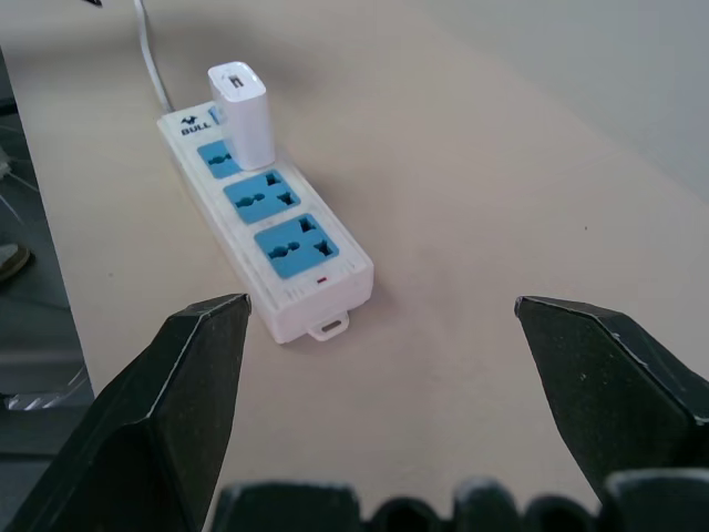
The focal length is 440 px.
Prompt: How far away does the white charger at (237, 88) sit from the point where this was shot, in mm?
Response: approx. 227 mm

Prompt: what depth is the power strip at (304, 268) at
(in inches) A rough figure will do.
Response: approx. 8 in

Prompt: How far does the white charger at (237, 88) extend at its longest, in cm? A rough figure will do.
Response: approx. 6 cm

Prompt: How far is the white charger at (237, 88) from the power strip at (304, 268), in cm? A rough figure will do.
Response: approx. 10 cm

